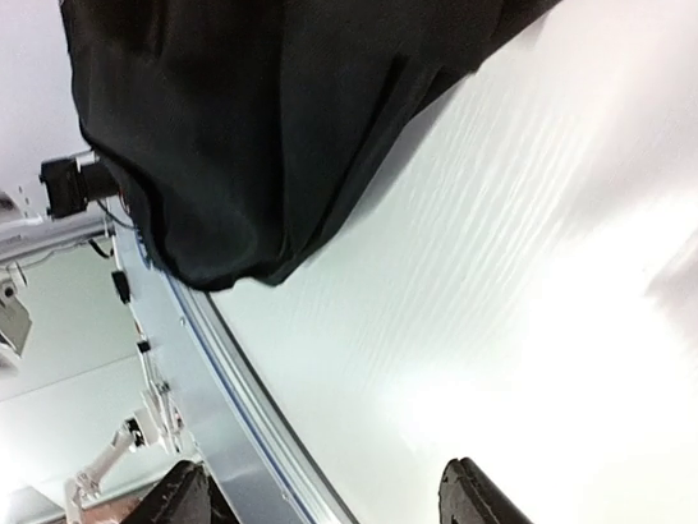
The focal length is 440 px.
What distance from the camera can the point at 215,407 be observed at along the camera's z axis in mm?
536

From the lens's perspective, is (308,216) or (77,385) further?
(77,385)

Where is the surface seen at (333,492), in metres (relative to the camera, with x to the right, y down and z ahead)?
(-0.012, 0.197, 0.341)

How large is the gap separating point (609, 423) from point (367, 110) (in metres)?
0.138

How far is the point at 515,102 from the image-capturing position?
13.0 centimetres

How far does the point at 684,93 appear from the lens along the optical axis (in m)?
0.087

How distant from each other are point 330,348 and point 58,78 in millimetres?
687

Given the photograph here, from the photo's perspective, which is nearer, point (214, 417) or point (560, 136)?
point (560, 136)

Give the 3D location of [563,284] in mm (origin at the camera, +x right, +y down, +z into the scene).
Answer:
(71, 7, 135)

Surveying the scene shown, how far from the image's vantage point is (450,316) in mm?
182

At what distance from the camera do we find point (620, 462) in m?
0.129

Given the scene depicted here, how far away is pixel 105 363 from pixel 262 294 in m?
1.714

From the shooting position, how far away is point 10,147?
614mm

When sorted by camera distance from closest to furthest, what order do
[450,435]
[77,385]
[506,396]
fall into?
[506,396] → [450,435] → [77,385]

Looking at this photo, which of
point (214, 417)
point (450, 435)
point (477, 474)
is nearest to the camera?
point (477, 474)

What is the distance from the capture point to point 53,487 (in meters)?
2.027

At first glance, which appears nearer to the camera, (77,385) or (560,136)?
(560,136)

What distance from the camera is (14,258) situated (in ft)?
2.447

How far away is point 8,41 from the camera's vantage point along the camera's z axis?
48.8 centimetres

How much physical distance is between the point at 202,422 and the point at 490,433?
23.84 inches

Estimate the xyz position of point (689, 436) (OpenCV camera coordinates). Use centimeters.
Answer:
(11.1, 5.6, 10.5)

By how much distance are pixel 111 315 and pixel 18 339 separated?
757mm

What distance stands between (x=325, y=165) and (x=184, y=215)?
98 mm
